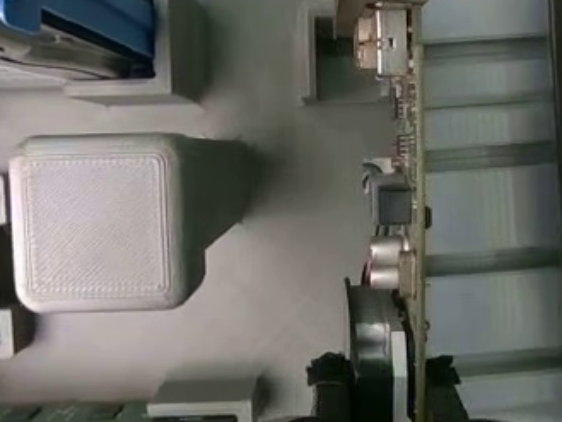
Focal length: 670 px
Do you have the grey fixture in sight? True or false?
True.
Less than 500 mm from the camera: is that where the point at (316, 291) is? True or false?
True.
